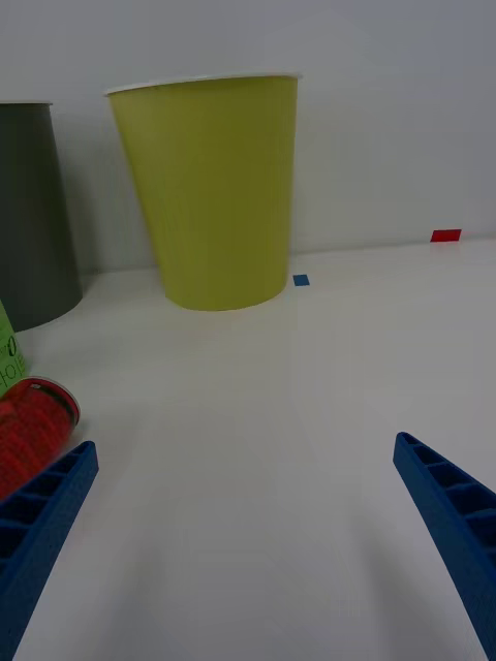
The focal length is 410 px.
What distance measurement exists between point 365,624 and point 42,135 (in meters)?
0.492

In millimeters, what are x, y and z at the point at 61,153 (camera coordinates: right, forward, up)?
(-247, 536, 238)

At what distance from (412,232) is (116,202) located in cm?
44.3

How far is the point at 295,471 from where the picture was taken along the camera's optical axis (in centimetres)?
25.6

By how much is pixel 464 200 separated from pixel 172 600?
631 mm

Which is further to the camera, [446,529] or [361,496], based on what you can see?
[361,496]

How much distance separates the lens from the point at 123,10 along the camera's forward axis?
0.467 metres

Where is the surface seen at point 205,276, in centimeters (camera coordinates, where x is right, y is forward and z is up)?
(-4.6, 44.7, 6.1)

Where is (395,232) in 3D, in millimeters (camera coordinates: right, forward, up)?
(227, 617, 151)

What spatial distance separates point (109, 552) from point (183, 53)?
0.533m

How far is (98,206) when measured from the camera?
0.572 meters

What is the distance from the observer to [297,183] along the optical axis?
57.2 cm

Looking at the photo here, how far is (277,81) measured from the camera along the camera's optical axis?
0.364 m

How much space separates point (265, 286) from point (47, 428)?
28.6 centimetres

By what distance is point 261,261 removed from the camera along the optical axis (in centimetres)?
45.4

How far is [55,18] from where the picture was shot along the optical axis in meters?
0.468

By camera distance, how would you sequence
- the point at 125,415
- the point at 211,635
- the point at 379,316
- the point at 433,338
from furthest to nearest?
the point at 379,316 → the point at 433,338 → the point at 125,415 → the point at 211,635

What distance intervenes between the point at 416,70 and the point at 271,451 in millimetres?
519

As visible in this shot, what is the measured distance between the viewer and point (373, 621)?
17.9cm

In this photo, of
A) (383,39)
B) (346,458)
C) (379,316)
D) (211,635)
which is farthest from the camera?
(383,39)

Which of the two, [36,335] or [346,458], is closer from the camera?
[346,458]

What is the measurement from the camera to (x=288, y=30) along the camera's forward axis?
1.587ft

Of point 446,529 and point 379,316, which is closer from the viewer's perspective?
point 446,529
